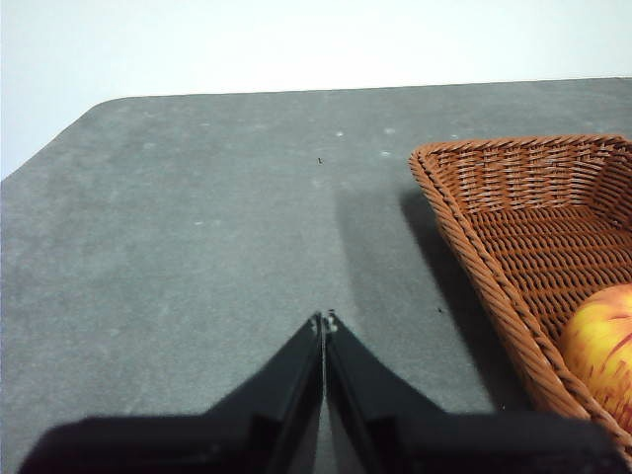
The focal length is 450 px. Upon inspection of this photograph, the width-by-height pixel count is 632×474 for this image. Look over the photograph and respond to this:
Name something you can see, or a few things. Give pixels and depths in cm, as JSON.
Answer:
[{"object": "basket", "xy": [514, 227], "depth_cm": 36.3}]

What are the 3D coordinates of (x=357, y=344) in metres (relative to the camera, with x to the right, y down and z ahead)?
(0.008, 0.026, 0.109)

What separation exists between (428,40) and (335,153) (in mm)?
316

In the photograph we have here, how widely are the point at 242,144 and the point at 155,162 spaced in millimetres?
102

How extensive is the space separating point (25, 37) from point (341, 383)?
77.2 cm

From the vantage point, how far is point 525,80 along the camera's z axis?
74.8cm

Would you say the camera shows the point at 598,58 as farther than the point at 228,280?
Yes

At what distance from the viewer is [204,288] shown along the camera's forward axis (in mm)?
322

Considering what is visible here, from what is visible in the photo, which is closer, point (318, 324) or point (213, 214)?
point (318, 324)

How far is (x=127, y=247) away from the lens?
36.7 cm

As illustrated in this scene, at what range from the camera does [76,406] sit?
0.24 m

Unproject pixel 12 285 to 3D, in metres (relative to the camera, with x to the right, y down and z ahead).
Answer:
(-0.228, 0.035, 0.329)

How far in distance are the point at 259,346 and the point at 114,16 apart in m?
0.59

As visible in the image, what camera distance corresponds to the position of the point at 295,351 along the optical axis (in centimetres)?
10.5

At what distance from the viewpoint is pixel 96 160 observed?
1.675ft

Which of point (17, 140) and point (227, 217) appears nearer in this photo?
point (227, 217)

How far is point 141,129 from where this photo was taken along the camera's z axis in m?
0.59

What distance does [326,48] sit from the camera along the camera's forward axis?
2.280 ft
